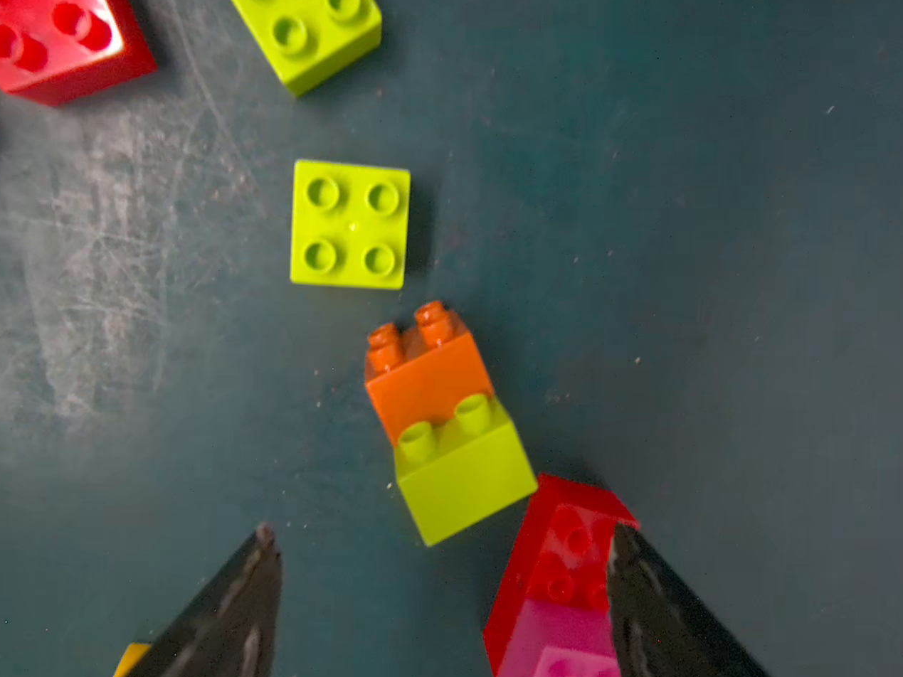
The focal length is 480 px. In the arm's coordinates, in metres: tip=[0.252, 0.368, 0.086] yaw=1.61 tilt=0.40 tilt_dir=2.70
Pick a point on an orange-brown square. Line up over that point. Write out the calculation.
Orange-brown square: at (426, 375)
Where the gripper would land: (409, 487)
Gap right in the image: about 0.006 m
Gap up in the image: about 0.024 m
Image right, in the arm's axes = (cos(yaw), sin(yaw)) = (cos(1.61), sin(1.61)) = (-0.039, 0.999)
Image up, in the arm's axes = (-sin(yaw), cos(yaw)) = (-0.999, -0.039)
Move = gap right * image right + gap up * image up = 0.006 * (-0.039, 0.999) + 0.024 * (-0.999, -0.039) = (-0.024, 0.005) m
Goal = tip + move = (0.252, 0.368) + (-0.024, 0.005) = (0.228, 0.373) m
Distance to move = sqrt((-0.024)^2 + 0.005^2) = 0.025 m
Lined up already (within 0.02 m)? 0.025 >= 0.02, so no
